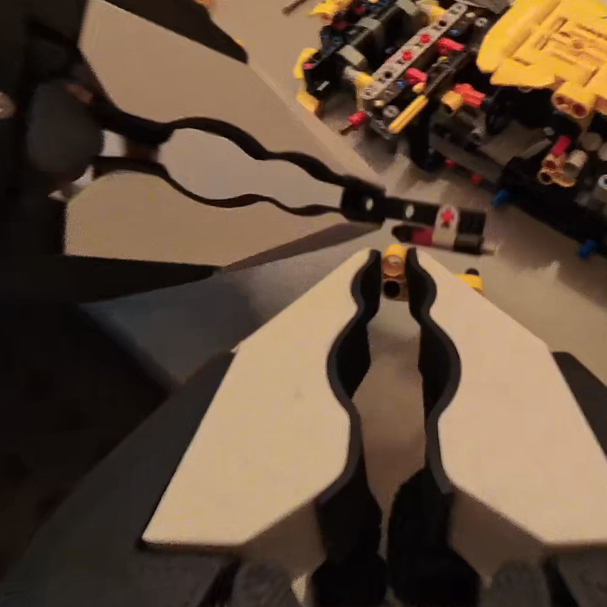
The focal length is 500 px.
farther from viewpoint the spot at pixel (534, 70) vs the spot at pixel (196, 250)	the spot at pixel (534, 70)
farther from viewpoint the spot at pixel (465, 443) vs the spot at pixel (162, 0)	the spot at pixel (162, 0)
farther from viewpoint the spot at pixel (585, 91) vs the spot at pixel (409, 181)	the spot at pixel (409, 181)
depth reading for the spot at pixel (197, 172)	275 millimeters
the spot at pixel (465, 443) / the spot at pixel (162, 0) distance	137 millimeters
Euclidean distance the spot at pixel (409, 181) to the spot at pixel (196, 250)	135 millimeters
